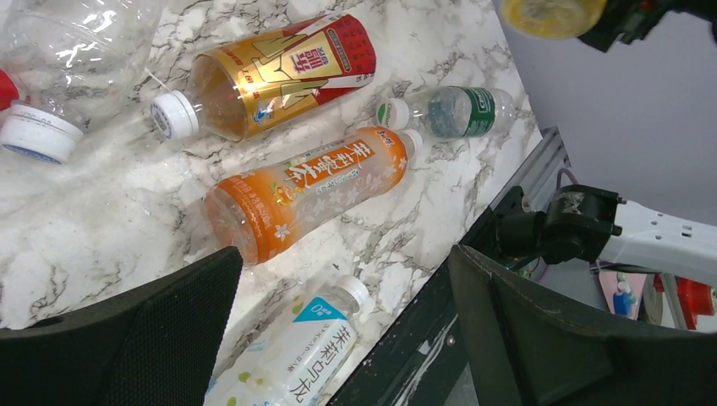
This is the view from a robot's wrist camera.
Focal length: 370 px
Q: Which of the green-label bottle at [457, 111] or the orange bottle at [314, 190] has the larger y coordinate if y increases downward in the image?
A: the orange bottle
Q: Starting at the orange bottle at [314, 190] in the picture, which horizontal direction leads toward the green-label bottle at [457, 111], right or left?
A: right
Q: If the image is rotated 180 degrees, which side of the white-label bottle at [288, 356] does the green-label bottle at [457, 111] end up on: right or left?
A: left
